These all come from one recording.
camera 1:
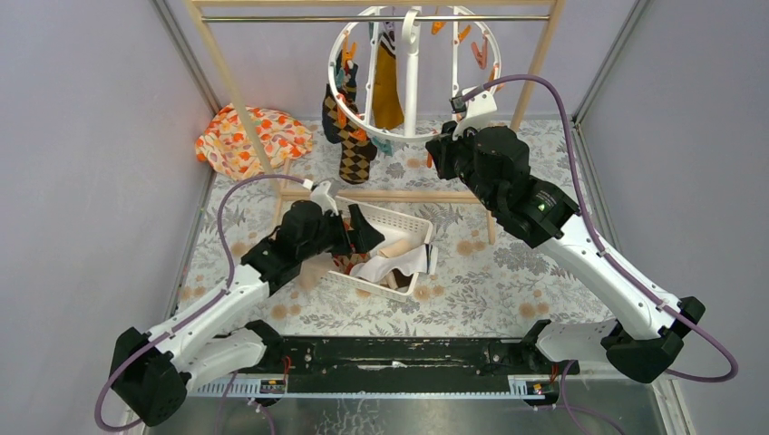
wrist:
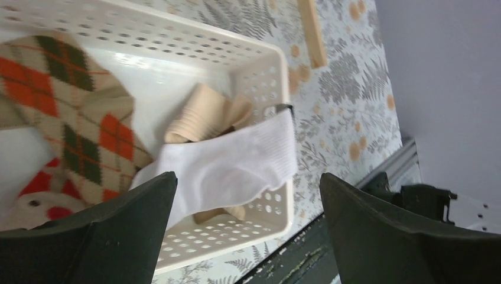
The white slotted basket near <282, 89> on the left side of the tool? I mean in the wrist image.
No
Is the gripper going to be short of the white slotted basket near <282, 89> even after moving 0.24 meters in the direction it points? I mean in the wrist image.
No
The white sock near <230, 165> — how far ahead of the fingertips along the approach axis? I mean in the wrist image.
0.078 meters
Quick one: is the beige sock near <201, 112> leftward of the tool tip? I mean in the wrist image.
Yes
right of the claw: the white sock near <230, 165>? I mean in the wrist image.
No
